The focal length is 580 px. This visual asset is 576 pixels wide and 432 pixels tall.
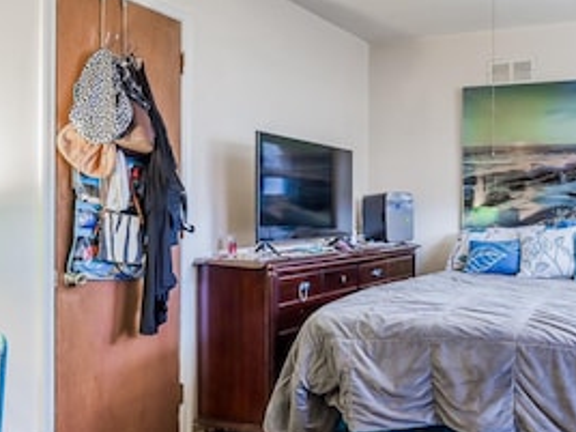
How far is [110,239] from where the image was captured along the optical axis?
283 centimetres

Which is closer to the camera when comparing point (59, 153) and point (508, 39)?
point (59, 153)

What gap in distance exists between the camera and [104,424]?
9.47 ft

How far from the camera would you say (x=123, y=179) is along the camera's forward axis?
2873 mm

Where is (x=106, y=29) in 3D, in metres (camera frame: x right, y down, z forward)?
(-0.75, -0.83, 2.90)

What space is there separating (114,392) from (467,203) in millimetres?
2654

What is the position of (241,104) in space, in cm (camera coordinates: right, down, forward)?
(-22, -65, 360)

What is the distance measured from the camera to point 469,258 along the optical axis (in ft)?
11.8

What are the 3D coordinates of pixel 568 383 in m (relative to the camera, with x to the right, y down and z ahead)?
(0.90, 0.55, 1.72)

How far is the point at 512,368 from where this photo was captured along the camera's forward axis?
1.83 m

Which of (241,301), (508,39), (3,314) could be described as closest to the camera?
(3,314)

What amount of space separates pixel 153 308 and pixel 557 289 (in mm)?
1928

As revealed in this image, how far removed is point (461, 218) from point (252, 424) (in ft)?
7.19

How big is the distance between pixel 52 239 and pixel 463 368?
1736mm

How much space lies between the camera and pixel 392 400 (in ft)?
6.71

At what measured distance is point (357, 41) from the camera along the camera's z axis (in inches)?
184

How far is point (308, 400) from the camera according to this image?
2.26m

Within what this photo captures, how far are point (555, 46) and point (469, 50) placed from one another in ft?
2.17

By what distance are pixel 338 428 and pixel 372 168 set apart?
2.85 m

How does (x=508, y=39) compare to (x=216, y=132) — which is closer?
(x=216, y=132)

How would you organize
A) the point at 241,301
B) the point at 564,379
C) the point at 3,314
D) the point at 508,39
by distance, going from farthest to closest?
the point at 508,39, the point at 241,301, the point at 3,314, the point at 564,379

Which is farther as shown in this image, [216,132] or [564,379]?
[216,132]

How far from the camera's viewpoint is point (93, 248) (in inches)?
111
